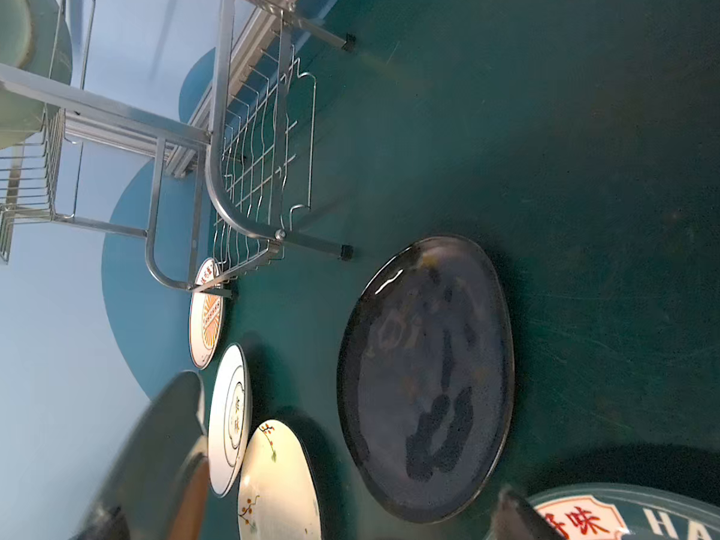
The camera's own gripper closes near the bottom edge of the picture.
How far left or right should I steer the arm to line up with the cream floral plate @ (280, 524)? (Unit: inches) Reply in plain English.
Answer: Compared with the fingertips, the cream floral plate @ (280, 524) sits off to the side by 0.8 inches to the left.
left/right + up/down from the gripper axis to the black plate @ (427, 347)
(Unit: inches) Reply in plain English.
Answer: To center the black plate @ (427, 347) on the tool axis, the gripper moves 3.8 inches to the right and 3.1 inches down.
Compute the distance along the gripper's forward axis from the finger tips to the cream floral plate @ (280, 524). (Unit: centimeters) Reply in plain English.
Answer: The forward distance from the fingertips along the gripper's axis to the cream floral plate @ (280, 524) is 23.8 centimeters.
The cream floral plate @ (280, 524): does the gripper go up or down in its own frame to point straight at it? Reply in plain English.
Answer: For pointing at the cream floral plate @ (280, 524), the required vertical shift in gripper coordinates is down.
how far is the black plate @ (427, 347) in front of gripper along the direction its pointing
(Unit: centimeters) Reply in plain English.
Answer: Along the gripper's pointing direction, the black plate @ (427, 347) lies ahead of the fingertips by 18.5 centimeters.
